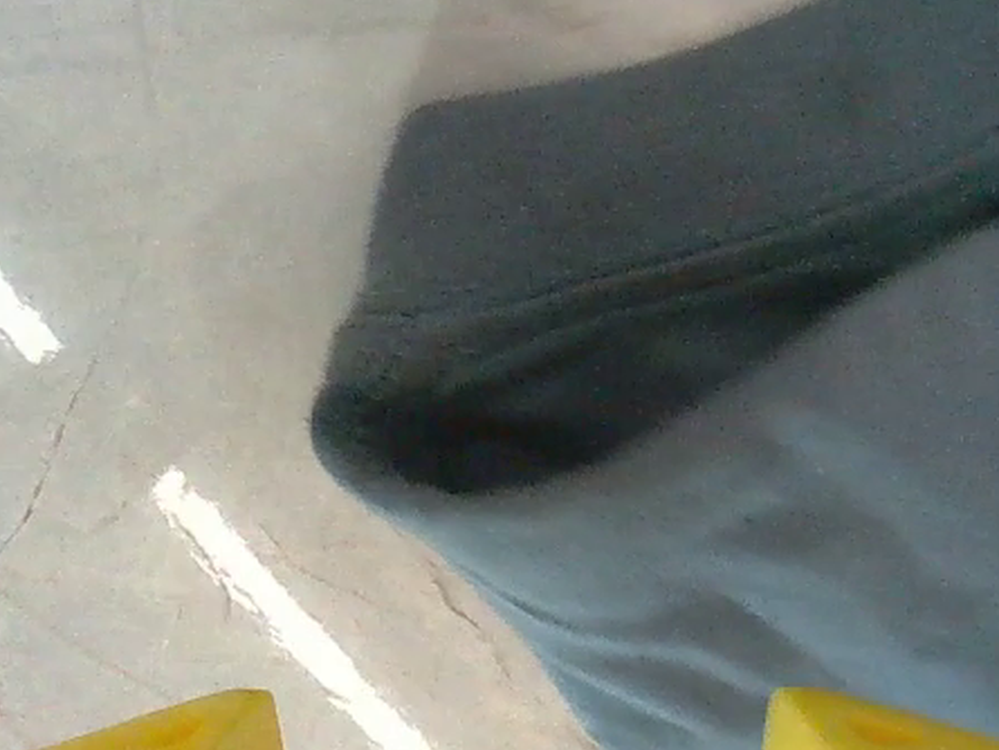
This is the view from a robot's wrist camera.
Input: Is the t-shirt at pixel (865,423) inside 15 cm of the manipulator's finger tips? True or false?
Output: true
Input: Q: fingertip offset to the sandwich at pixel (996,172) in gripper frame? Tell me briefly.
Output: I can't see the sandwich here.
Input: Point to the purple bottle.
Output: There isn't a purple bottle in this view.
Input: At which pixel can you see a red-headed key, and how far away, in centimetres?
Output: I can't find the red-headed key in this picture.
